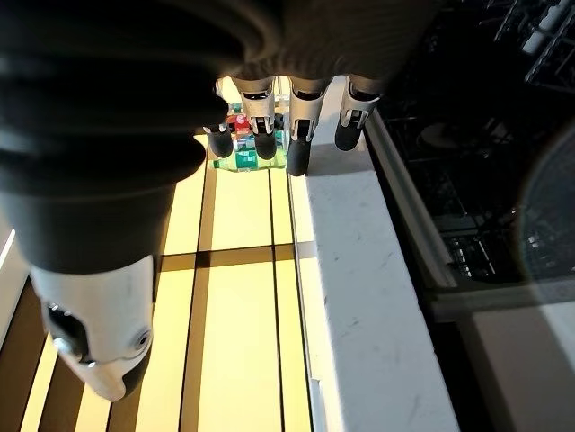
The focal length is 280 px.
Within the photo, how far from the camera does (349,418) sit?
0.086 m

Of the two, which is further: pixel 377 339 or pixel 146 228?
pixel 377 339

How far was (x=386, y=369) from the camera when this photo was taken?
0.092m

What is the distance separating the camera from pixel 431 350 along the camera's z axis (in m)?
0.095

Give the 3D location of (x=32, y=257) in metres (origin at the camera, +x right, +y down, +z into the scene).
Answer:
(-0.053, 0.006, 0.063)

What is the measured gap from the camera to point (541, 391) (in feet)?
0.331

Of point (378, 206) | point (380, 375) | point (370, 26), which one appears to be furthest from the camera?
point (378, 206)

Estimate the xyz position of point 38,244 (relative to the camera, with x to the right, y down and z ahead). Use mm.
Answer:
(-50, 3, 60)

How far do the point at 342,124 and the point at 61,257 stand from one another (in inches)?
4.57

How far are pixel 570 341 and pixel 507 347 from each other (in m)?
0.027

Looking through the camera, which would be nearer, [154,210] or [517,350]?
[154,210]

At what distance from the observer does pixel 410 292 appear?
106 mm

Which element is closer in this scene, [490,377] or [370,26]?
[370,26]

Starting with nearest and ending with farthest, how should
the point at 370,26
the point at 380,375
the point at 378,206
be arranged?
1. the point at 370,26
2. the point at 380,375
3. the point at 378,206

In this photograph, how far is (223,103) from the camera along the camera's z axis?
65 millimetres

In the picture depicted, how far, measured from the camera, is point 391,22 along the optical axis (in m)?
0.064

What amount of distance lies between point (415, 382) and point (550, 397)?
0.187 feet

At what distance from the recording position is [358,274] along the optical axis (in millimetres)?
112

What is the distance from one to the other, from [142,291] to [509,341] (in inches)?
5.31

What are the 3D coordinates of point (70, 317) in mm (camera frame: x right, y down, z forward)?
(-53, 23, 74)

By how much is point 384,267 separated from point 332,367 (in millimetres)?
43

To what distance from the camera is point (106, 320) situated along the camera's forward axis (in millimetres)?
76

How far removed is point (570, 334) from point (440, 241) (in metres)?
0.064
